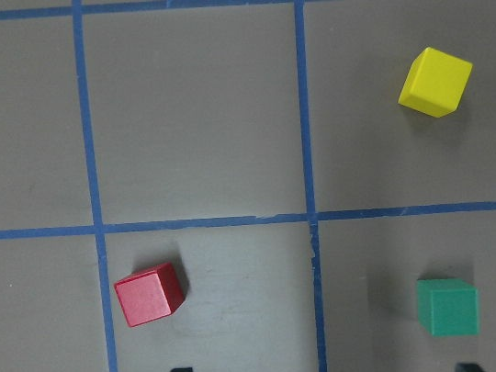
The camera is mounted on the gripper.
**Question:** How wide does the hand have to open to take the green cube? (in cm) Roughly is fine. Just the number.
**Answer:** 6

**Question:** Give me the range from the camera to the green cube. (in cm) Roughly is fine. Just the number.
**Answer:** 44

